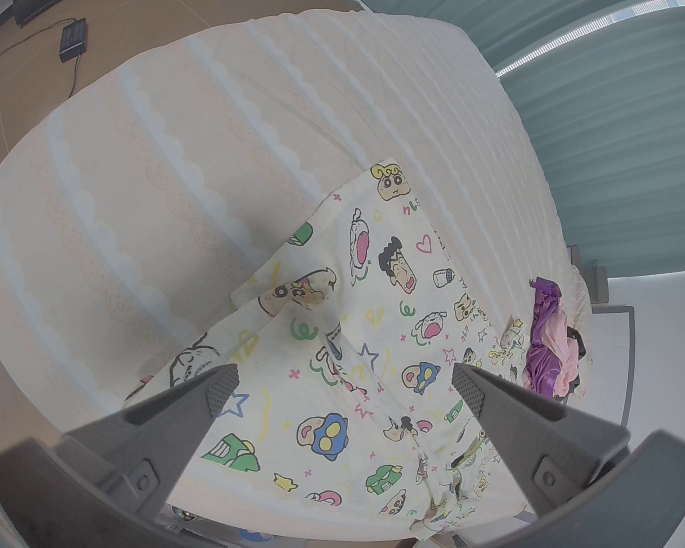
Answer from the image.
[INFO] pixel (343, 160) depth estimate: 0.213 m
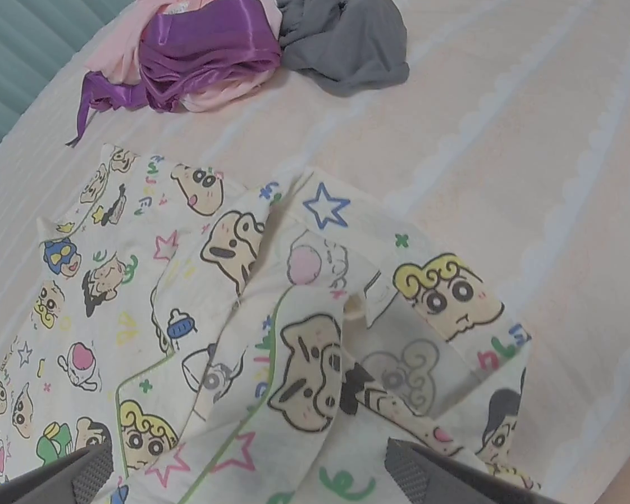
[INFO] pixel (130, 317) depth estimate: 0.171 m
